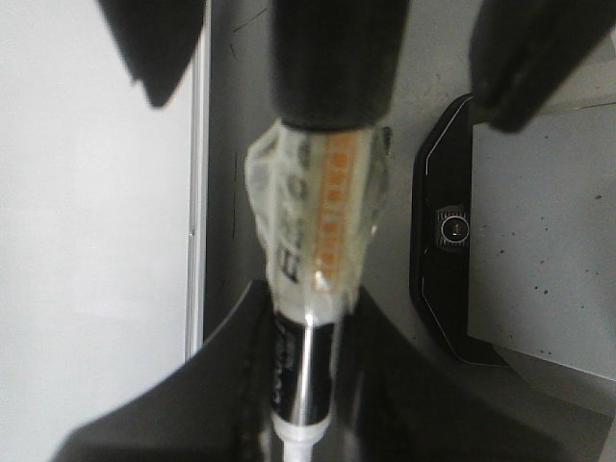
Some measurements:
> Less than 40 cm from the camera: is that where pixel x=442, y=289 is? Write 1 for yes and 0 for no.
0
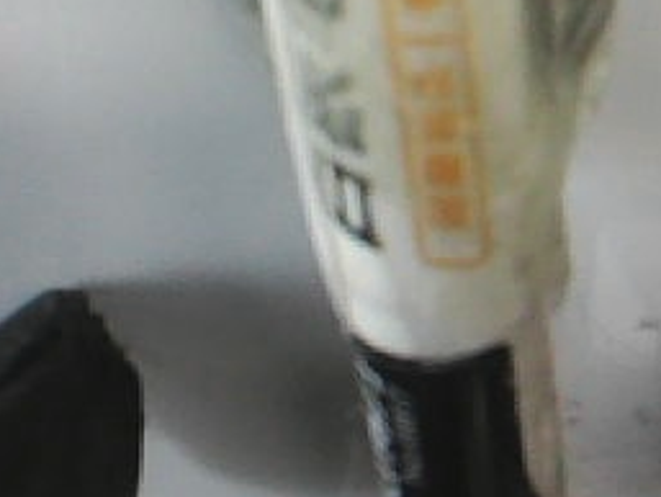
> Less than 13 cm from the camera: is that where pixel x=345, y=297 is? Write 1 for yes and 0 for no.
1
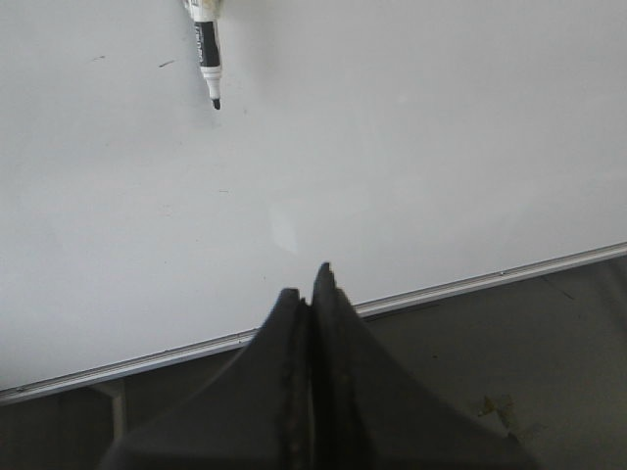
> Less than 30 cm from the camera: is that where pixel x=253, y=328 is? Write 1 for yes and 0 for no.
0
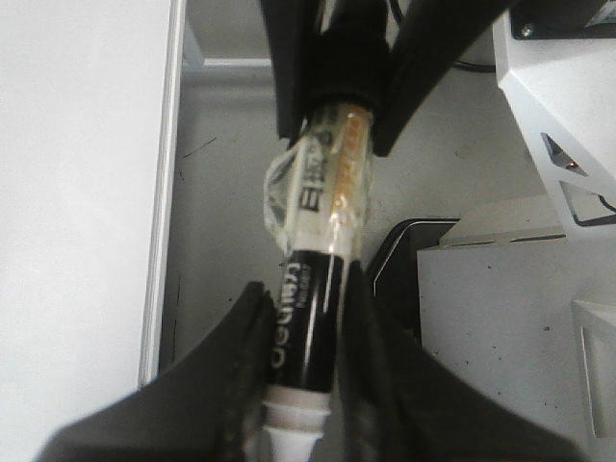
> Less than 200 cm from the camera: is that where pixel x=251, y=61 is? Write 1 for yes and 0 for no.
1
